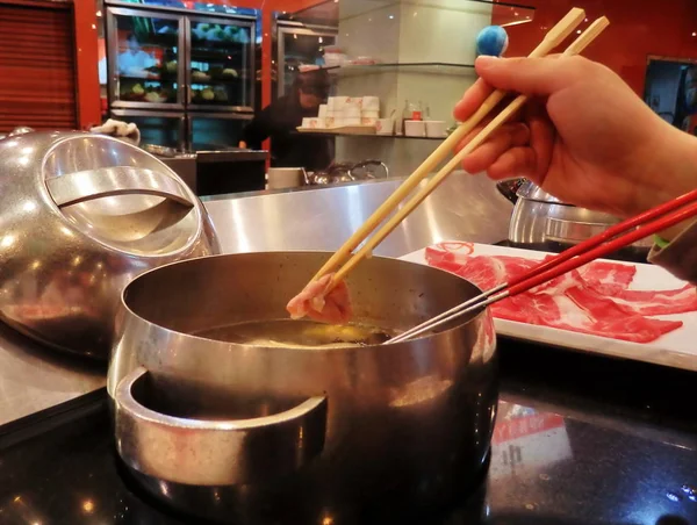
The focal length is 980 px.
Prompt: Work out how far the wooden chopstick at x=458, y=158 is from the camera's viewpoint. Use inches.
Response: 21.8 in.

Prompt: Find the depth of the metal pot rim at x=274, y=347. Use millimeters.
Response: 410 mm.

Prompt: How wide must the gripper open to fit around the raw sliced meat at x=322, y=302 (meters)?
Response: 0.034 m.

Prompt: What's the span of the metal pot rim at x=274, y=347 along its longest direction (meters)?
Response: 0.157 m.

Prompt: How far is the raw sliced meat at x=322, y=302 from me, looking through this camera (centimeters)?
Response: 52.3 cm.

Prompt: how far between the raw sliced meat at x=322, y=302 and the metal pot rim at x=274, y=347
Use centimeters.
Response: 11.5 cm.

